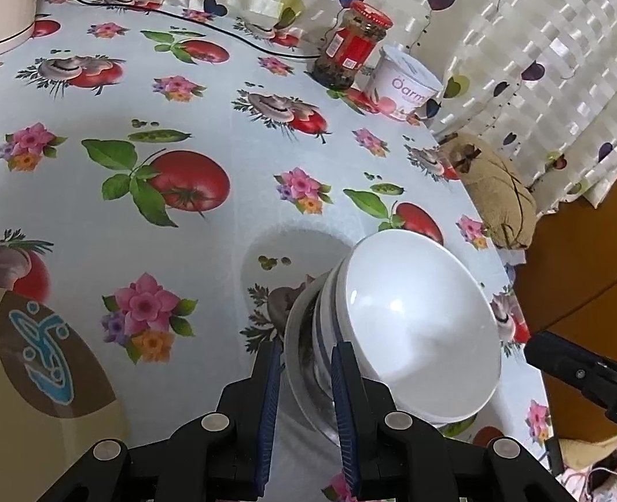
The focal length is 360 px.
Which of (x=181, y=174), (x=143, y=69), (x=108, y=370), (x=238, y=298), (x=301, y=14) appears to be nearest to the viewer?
(x=108, y=370)

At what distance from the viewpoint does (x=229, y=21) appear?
49.5 cm

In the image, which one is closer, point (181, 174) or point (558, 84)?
point (181, 174)

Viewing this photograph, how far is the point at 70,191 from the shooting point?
0.699 feet

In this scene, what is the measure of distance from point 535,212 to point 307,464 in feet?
2.694

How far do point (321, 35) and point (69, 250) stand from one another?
1.803ft

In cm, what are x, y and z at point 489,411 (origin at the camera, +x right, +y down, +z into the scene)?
(17.0, 14.7, 27.7)

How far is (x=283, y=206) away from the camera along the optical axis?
301 mm

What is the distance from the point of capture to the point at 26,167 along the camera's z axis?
203 mm

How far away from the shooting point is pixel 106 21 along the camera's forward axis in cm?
36.2

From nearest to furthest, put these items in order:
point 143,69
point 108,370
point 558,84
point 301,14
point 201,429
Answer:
point 201,429 → point 108,370 → point 143,69 → point 301,14 → point 558,84

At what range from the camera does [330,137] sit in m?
0.405

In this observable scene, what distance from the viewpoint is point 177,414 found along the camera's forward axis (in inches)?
6.80

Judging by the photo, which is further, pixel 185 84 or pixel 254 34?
pixel 254 34

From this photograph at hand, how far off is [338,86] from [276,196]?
0.918 ft

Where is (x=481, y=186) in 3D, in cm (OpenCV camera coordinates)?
(36.0, -13.6, 67.1)

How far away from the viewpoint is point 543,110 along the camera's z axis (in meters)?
0.744

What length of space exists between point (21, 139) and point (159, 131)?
127 millimetres

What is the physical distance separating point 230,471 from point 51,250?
19.6 centimetres

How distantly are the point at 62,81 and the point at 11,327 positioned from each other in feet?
0.887

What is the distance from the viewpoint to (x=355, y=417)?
81 mm

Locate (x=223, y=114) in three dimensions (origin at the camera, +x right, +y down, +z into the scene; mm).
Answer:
(-86, -139, 337)

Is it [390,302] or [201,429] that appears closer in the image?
[201,429]
